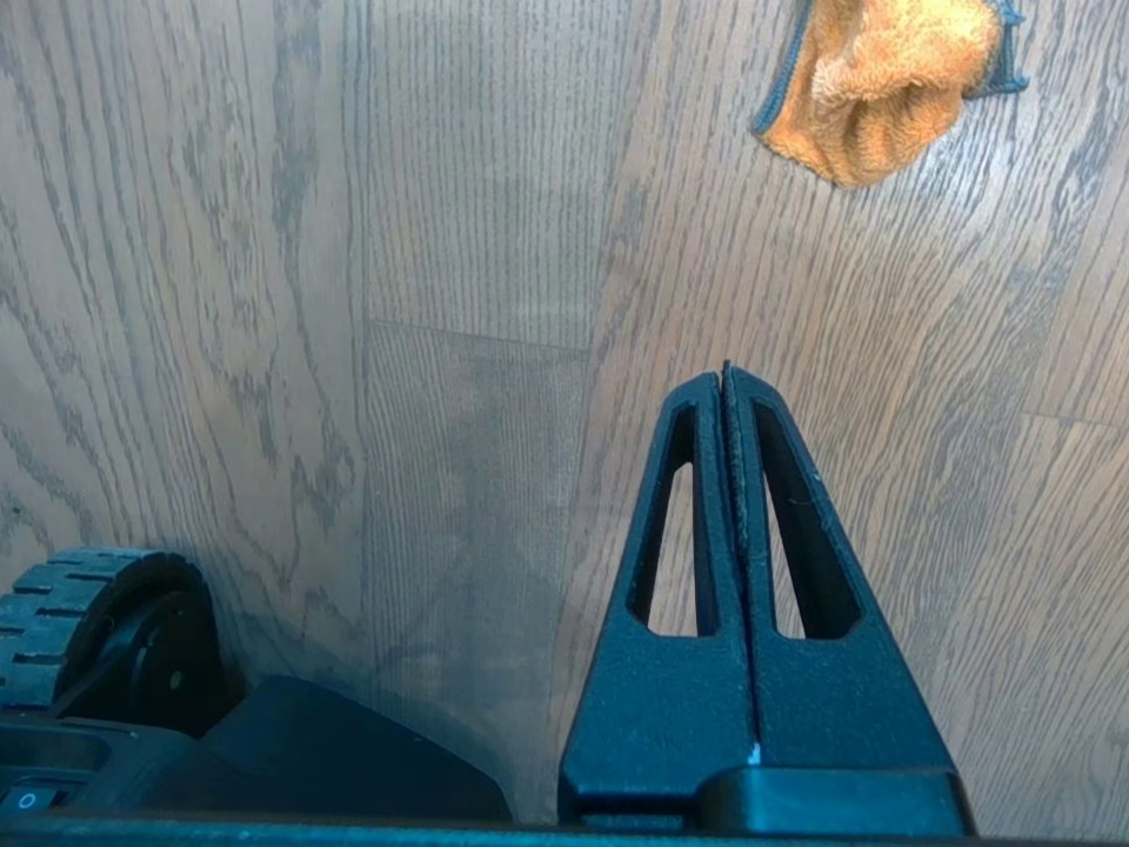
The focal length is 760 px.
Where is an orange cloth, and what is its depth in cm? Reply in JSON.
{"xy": [887, 81], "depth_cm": 29.6}
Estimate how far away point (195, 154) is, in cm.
40.0
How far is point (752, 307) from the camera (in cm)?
42.0
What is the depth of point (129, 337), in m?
0.438
